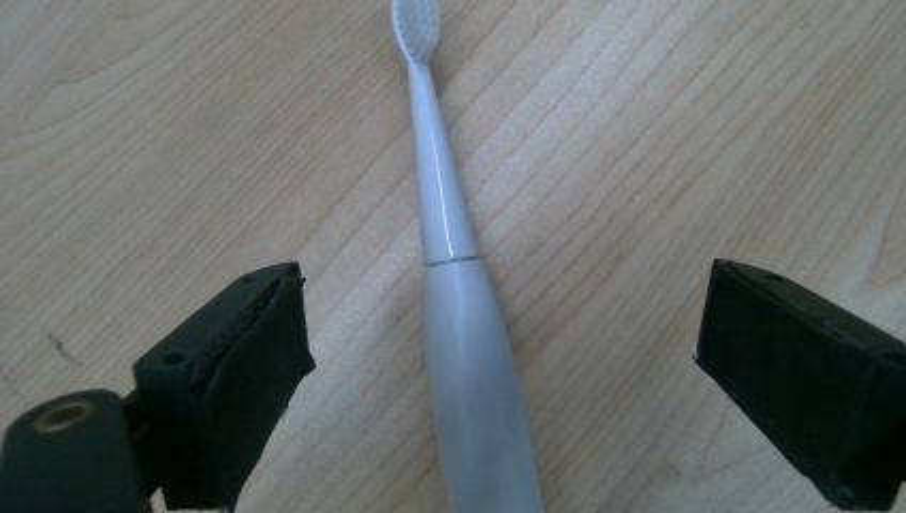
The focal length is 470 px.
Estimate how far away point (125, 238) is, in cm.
15.3
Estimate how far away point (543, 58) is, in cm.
14.3
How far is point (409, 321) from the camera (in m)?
0.142
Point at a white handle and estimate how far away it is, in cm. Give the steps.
Position in the image: (477, 398)
Endpoints: (432, 397), (518, 382)
Apparent size = sqrt((518 - 432)^2 + (397 - 382)^2) = 87 px
Physical size: about 2.3 cm
Depth = focal length * physical size / apparent size = 470 * 2.3 / 87 = 12.4 cm
